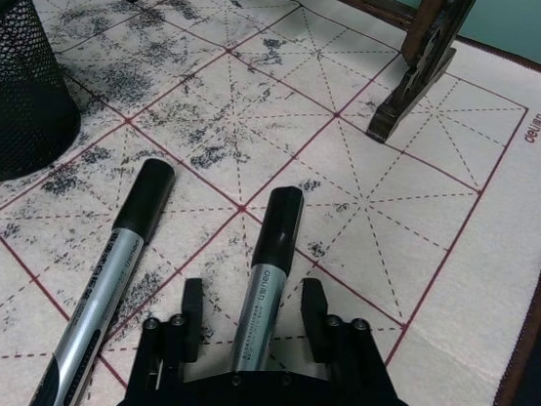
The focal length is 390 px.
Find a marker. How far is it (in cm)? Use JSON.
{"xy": [62, 382], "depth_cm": 15.0}
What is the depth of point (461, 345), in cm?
17.4
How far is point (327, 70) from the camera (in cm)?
29.5
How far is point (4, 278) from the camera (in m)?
0.19
